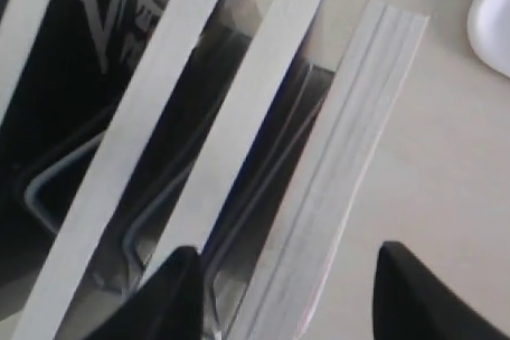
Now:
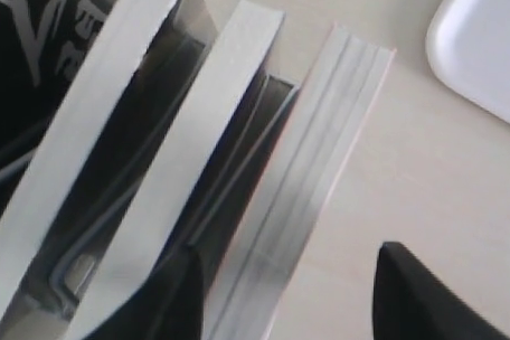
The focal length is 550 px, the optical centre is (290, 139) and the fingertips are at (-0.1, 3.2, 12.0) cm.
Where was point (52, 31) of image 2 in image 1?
[116, 24]
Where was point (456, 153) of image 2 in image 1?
[502, 133]
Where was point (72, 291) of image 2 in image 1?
[141, 261]
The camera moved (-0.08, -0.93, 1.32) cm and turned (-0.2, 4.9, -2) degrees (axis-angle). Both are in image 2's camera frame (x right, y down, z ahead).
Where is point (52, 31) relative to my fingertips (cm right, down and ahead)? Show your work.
Same point in image 1: (116, 24)
Lens distortion: small
With the camera's turn undone = (116, 24) rotated by (0.2, -4.9, 2) degrees = (67, 11)
Disparity in y = 11 − 31 = -20 px
Pixels from centre = 11 − 139 = -128 px
Depth = (focal length × move down − pixels from centre × move ahead) ÷ disparity = (550 × (-0.93) − (-128) × 1.32) ÷ (-20) = (-511.5 − (-168.96)) ÷ (-20) = -342.54 ÷ (-20) = 17.1 cm
Right of the camera = (x − centre x) × depth ÷ focal length = (52 − 290) × 17.1 ÷ 550 = -7.4 cm
Down from the camera = (y − centre y) × depth ÷ focal length = (31 − 139) × 17.1 ÷ 550 = -3.4 cm
Offset = (right, down, depth) − fingertips = (-7.4, -3.4, 17.1) − (-0.1, 3.2, 12.0) = (-7.3, -6.6, 5.1) cm
Between the fingers? no
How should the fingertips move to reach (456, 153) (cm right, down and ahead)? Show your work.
Same point in image 1: (502, 133)
Lens distortion: small
With the camera's turn undone = (502, 133) rotated by (0.2, -4.9, 2) degrees = (450, 138)
Disparity in y = 138 − 153 = -15 px
Pixels from centre = 138 − 139 = -1 px
Depth = (focal length × move down − pixels from centre × move ahead) ÷ disparity = (550 × (-0.93) − (-1) × 1.32) ÷ (-15) = (-511.5 − (-1.32)) ÷ (-15) = -510.18 ÷ (-15) = 34.0 cm
Right of the camera = (x − centre x) × depth ÷ focal length = (456 − 290) × 34.0 ÷ 550 = 10.3 cm
Down from the camera = (y − centre y) × depth ÷ focal length = (153 − 139) × 34.0 ÷ 550 = 0.9 cm
Offset = (right, down, depth) − fingertips = (10.3, 0.9, 34.0) − (-0.1, 3.2, 12.0) = (10.4, -2.3, 22.0) cm
Between the fingers? no
